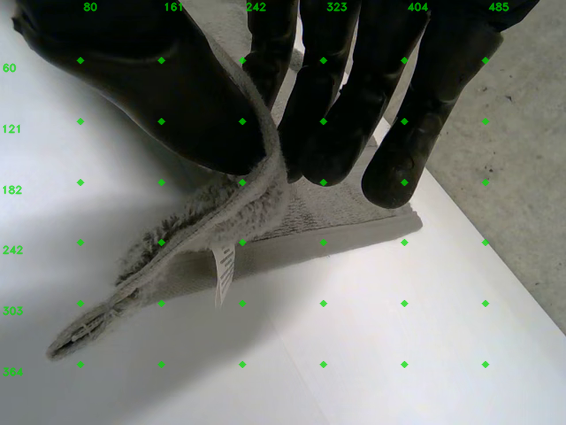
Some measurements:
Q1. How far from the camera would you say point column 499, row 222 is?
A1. 0.578 m.

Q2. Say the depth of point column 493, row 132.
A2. 0.571 m.

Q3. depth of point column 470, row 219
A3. 0.604 m.

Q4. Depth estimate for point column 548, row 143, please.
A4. 0.528 m.

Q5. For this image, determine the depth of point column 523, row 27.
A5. 0.533 m.

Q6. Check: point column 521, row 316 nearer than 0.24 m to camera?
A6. No.

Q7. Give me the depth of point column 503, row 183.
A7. 0.569 m.

